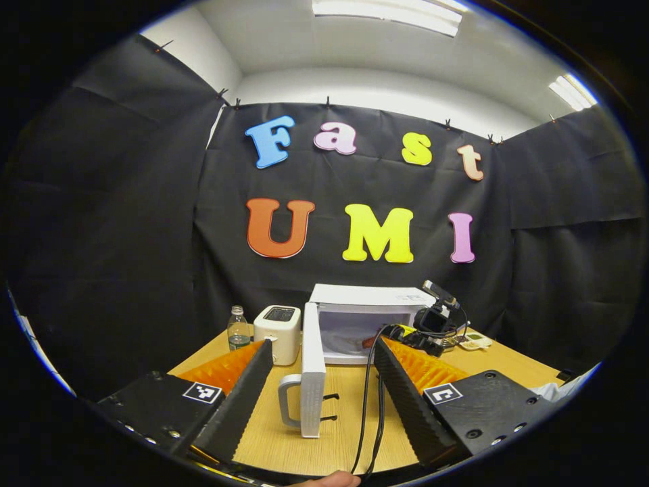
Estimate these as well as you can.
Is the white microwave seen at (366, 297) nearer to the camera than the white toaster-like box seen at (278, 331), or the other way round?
The white toaster-like box
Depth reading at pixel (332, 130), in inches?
Around 39.6 inches
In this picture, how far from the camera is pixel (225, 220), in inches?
Around 35.1 inches
